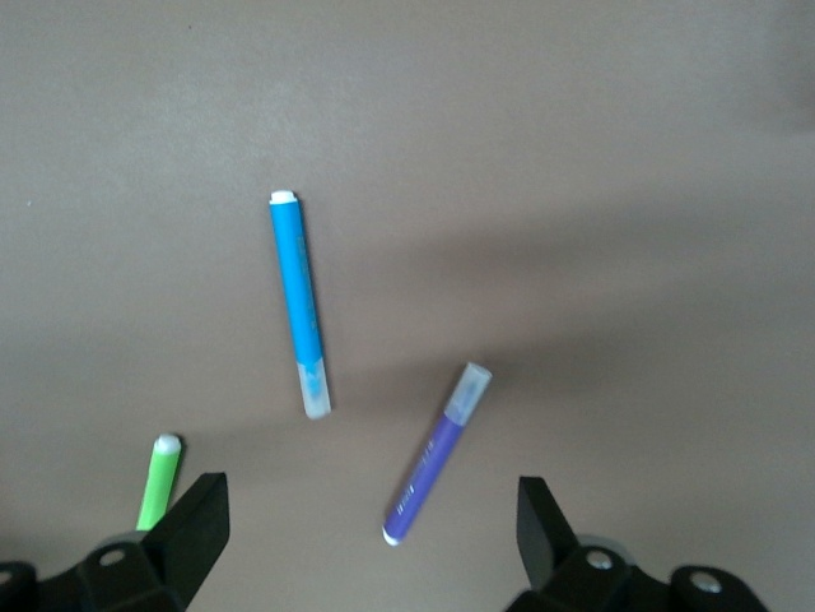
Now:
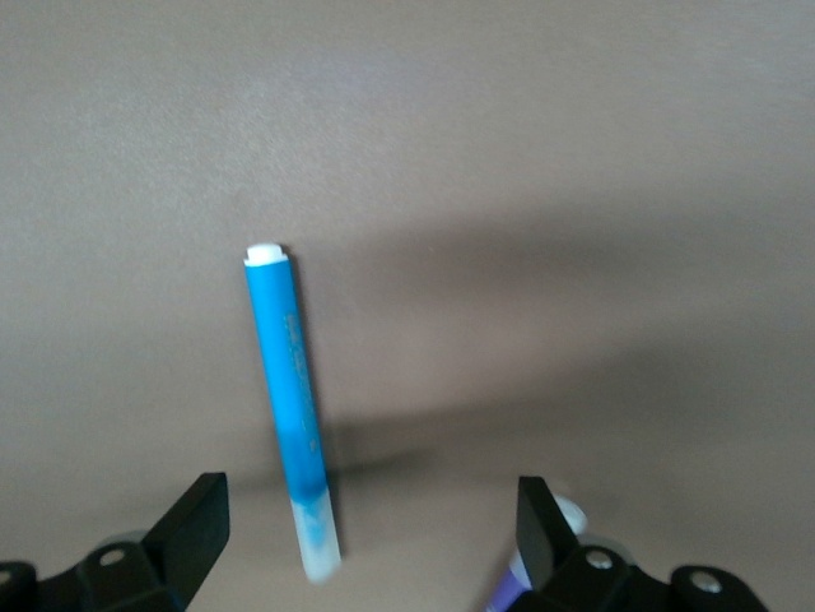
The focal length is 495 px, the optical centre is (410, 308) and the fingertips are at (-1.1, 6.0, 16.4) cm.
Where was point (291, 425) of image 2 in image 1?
[298, 310]
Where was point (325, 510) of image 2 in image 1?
[320, 371]
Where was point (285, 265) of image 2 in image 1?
[296, 205]
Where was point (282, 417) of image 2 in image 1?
[292, 304]
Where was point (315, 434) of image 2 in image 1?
[314, 318]
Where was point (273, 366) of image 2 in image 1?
[287, 271]
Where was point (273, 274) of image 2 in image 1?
[288, 210]
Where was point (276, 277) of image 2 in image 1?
[291, 212]
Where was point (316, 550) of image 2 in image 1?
[314, 398]
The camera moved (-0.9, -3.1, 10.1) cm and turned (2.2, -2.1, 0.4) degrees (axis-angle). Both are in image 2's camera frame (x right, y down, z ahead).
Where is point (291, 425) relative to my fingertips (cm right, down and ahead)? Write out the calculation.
Match in image 1: (298, 310)
Lens distortion: small
Without the rotation = (298, 310) rotated by (-2.2, 2.1, -0.4) degrees = (317, 330)
Shift in y = 330 - 425 = -95 px
Pixels from centre = 330 - 308 = 22 px
Depth = (focal length * move down - pixels from centre * move ahead) / shift = (495 * (-3.1) - 22 * 10.1) / (-95) = (-1534.5 - 222.2) / (-95) = -1756.7 / (-95) = 18.5 cm
Right of the camera = (x - centre x) * depth / focal length = (291 - 410) * 18.5 / 495 = -4.4 cm
Down from the camera = (y - centre y) * depth / focal length = (425 - 308) * 18.5 / 495 = 4.4 cm
From the fingertips = (right, down, depth) - fingertips = (-4.4, 4.4, 18.5) - (-1.1, 6.0, 16.4) = (-3.3, -1.6, 2.1) cm
Between the fingers? no
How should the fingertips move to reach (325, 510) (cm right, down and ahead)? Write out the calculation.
Match in image 1: (320, 371)
Lens distortion: small
Without the rotation = (320, 371) rotated by (-2.2, 2.1, -0.4) degrees = (339, 391)
Shift in y = 391 - 510 = -119 px
Pixels from centre = 391 - 308 = 83 px
Depth = (focal length * move down - pixels from centre * move ahead) / shift = (495 * (-3.1) - 83 * 10.1) / (-119) = (-1534.5 - 838.3) / (-119) = -2372.8 / (-119) = 19.9 cm
Right of the camera = (x - centre x) * depth / focal length = (325 - 410) * 19.9 / 495 = -3.4 cm
Down from the camera = (y - centre y) * depth / focal length = (510 - 308) * 19.9 / 495 = 8.1 cm
From the fingertips = (right, down, depth) - fingertips = (-3.4, 8.1, 19.9) - (-1.1, 6.0, 16.4) = (-2.3, 2.1, 3.5) cm
Between the fingers? no
